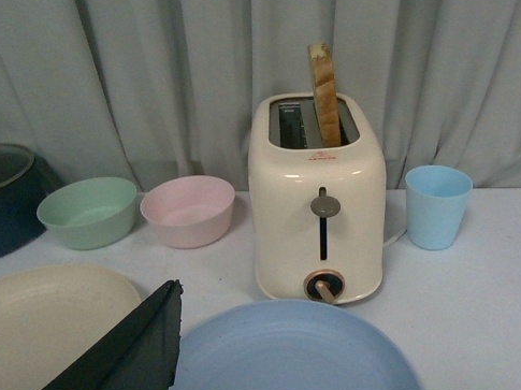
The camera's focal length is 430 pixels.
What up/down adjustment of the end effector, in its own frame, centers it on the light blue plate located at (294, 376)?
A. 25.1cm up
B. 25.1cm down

B

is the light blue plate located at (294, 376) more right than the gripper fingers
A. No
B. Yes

A

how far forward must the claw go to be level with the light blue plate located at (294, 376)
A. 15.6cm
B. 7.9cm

A

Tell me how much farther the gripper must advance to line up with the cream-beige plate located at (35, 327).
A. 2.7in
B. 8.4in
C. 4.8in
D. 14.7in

B

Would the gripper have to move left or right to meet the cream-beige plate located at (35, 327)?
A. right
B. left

B

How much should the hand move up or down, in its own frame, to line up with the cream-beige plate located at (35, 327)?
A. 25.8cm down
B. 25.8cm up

A

